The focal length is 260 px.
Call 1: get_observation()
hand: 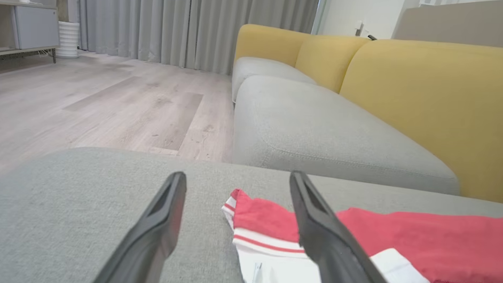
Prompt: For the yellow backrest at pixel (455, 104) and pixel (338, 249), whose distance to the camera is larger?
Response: The yellow backrest at pixel (455, 104).

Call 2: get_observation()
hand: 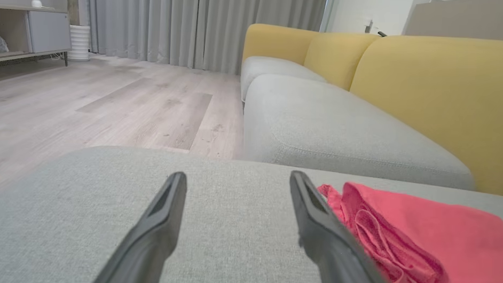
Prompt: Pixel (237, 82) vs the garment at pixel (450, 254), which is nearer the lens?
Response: The garment at pixel (450, 254).

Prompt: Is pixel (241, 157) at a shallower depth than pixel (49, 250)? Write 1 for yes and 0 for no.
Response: 0

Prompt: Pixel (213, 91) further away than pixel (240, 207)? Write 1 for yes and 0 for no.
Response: 1

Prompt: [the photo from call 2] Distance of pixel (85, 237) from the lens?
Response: 22 cm.

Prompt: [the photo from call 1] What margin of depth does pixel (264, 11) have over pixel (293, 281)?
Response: 321 cm.

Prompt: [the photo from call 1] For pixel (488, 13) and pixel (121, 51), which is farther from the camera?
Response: Pixel (121, 51).

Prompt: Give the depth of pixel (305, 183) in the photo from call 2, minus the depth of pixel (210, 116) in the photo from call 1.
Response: -170 cm.

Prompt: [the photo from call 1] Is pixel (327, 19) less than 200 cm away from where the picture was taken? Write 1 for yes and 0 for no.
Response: 0

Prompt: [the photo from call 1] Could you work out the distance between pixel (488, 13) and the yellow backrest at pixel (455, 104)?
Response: 61 cm.

